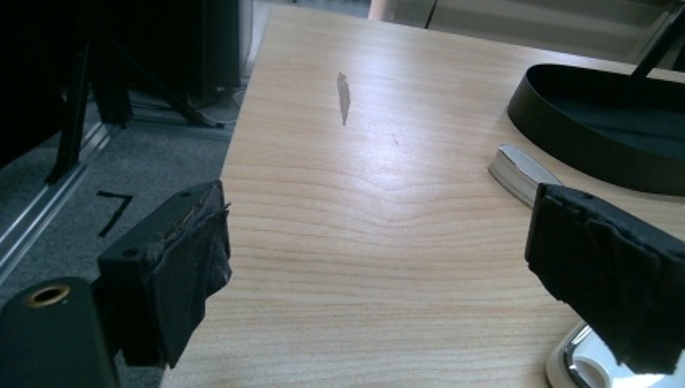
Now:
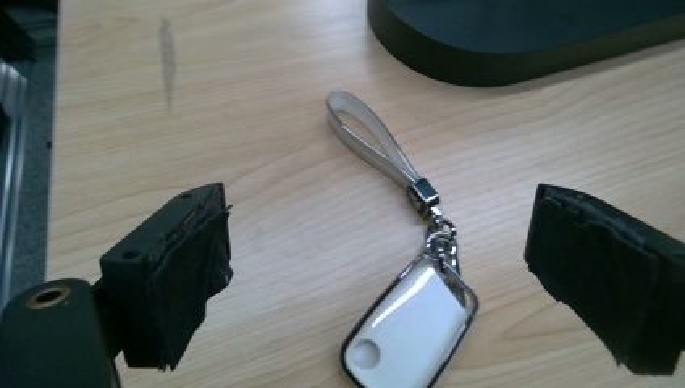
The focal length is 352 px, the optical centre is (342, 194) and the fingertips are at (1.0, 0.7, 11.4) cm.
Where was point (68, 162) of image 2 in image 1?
[251, 130]
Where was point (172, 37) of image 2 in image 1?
[347, 85]
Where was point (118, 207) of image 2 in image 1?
[293, 173]
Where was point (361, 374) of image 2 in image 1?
out of view
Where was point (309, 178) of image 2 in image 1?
[478, 205]
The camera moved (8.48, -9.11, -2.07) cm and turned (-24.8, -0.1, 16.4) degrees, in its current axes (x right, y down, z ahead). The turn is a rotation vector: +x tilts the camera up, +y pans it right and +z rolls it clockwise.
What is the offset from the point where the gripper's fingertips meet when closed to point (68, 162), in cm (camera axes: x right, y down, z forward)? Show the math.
In image 1: (251, 130)
Lens distortion: small
Corrected for the turn = (251, 130) rotated by (24.8, 0.1, -16.4) degrees = (194, -14)
Disparity in y = -14 - 162 = -176 px
Pixels from centre = -14 - 194 = -208 px
Depth = (focal length * move down - pixels from centre * move ahead) / disparity = (352 * (-9.11) - (-208) * (-2.07)) / (-176) = (-3206.72 - 430.56) / (-176) = -3637.28 / (-176) = 20.7 cm
Right of the camera: about -16.3 cm
Down from the camera: about -1.9 cm
Offset = (right, down, depth) - fingertips = (-16.3, -1.9, 20.7) - (1.0, 0.7, 11.4) = (-17.3, -2.6, 9.3) cm
Would the fingertips close on that exact spot? no
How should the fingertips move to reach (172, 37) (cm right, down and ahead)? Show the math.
In image 1: (347, 85)
Lens distortion: small
Corrected for the turn = (347, 85) rotated by (24.8, 0.1, -16.4) degrees = (283, -116)
Disparity in y = -116 - 37 = -153 px
Pixels from centre = -116 - 194 = -310 px
Depth = (focal length * move down - pixels from centre * move ahead) / disparity = (352 * (-9.11) - (-310) * (-2.07)) / (-153) = (-3206.72 - 641.7) / (-153) = -3848.42 / (-153) = 25.2 cm
Right of the camera: about -12.4 cm
Down from the camera: about -11.3 cm
Offset = (right, down, depth) - fingertips = (-12.4, -11.3, 25.2) - (1.0, 0.7, 11.4) = (-13.4, -12.0, 13.8) cm
Would the fingertips close on that exact spot? no
